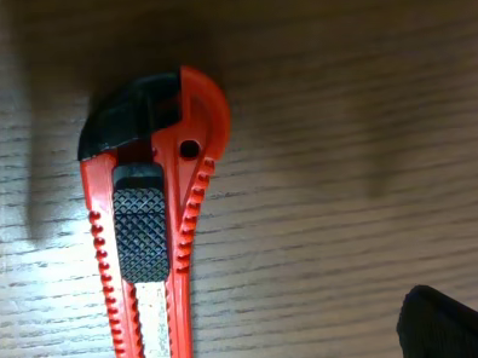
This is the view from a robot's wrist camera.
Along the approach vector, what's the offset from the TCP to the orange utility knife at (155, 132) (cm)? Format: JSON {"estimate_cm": 1.9}
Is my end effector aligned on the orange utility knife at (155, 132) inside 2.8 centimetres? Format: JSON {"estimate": false}
